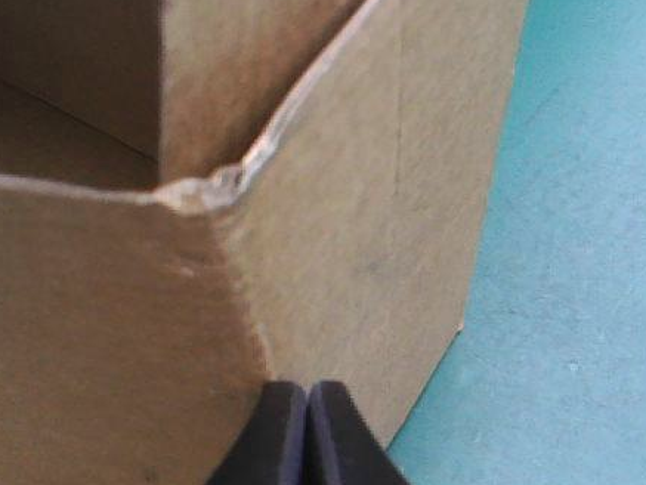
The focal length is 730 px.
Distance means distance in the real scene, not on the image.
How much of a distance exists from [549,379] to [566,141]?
10.7cm

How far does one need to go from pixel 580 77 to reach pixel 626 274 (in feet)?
0.324

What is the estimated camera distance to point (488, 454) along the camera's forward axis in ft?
0.820

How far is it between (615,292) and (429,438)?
0.294 ft

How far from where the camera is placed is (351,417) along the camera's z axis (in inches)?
4.10

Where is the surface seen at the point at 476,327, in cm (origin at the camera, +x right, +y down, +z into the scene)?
(5.7, 3.2, 27.4)

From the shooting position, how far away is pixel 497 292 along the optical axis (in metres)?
0.280

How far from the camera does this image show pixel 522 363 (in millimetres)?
265

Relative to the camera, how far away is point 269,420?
0.334 feet

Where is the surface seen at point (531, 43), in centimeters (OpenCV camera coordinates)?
(9.6, -9.2, 34.3)

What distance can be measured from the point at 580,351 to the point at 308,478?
0.623ft

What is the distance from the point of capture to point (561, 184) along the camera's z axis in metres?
0.302

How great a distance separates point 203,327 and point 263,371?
0.015 m

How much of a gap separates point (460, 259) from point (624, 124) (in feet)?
0.437

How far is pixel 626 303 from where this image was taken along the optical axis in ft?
0.897

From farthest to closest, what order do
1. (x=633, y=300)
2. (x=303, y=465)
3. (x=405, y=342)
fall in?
(x=633, y=300)
(x=405, y=342)
(x=303, y=465)

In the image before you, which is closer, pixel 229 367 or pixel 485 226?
pixel 229 367

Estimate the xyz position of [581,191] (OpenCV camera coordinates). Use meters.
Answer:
(0.104, -0.021, 0.300)

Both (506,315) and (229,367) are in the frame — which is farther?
(506,315)

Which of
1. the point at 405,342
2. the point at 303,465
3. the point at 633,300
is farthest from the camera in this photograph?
the point at 633,300

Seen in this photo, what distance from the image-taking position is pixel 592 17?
347 millimetres

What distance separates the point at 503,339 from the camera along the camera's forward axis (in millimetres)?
271

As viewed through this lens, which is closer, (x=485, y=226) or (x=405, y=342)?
(x=405, y=342)
